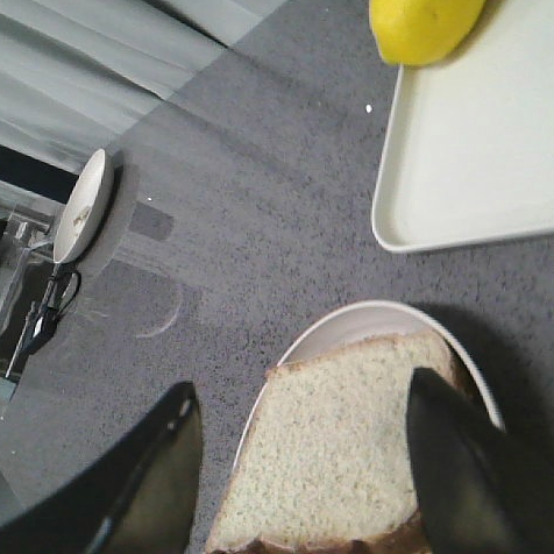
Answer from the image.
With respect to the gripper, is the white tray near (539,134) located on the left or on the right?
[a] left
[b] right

b

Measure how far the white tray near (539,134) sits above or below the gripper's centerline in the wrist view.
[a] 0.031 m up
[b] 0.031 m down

a

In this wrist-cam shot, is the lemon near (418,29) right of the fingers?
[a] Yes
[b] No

a

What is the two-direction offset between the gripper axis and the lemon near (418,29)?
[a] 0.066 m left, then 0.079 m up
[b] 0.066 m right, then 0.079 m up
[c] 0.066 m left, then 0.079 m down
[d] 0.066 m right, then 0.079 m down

b

